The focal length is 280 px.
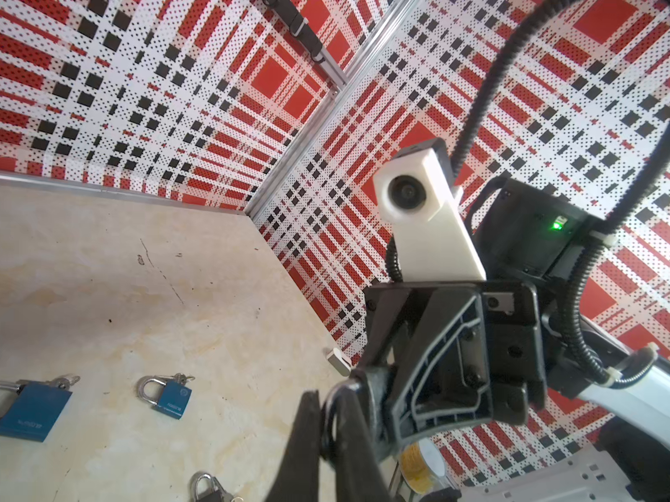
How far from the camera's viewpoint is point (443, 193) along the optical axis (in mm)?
152

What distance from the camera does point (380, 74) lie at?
74.8 cm

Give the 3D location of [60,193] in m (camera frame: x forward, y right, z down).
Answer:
(0.460, -0.458, -0.090)

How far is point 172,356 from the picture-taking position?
413mm

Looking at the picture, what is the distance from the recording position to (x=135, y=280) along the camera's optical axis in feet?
1.482

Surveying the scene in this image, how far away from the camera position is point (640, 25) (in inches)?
21.22

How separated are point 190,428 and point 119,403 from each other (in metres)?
0.090

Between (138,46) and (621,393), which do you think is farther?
(138,46)

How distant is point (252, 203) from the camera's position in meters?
0.894

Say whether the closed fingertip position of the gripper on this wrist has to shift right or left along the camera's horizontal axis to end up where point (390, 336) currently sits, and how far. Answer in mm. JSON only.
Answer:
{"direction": "right", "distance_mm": 31}

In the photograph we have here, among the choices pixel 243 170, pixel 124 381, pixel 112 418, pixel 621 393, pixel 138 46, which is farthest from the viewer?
pixel 243 170

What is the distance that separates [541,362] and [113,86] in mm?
649

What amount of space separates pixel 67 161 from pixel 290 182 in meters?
0.512

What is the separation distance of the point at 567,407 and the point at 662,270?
1.003 feet

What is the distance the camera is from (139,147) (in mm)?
564

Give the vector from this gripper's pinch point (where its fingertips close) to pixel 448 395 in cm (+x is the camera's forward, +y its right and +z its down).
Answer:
(5.5, 6.2, 2.0)

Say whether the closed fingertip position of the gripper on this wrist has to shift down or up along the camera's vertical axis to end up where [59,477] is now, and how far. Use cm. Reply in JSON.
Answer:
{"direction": "down", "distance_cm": 14.9}

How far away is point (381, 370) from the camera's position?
115mm

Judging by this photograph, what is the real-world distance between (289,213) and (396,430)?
804 mm

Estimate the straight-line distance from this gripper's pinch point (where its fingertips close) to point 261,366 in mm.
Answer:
467

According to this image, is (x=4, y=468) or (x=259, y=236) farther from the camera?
(x=259, y=236)

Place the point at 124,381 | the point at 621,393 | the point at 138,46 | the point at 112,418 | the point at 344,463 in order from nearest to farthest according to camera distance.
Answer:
the point at 344,463 < the point at 621,393 < the point at 112,418 < the point at 124,381 < the point at 138,46

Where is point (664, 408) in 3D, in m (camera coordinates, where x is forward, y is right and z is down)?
(0.248, 0.279, 0.125)

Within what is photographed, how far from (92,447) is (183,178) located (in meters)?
0.543

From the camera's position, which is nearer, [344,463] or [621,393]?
[344,463]

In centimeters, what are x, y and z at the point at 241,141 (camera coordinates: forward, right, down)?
(71.4, -24.0, -26.2)

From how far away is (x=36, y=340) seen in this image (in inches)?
12.39
